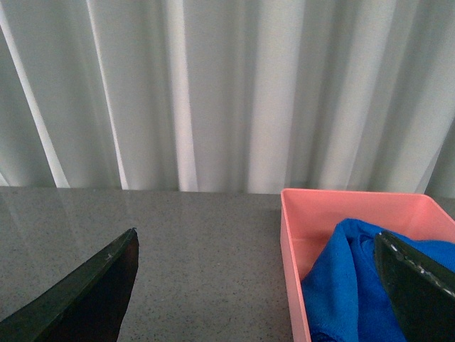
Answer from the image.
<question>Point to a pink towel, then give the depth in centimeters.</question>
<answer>Not in view</answer>
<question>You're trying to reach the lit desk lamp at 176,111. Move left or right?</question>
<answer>Not found</answer>
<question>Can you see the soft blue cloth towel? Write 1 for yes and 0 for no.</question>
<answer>1</answer>
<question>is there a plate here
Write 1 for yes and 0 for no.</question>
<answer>0</answer>
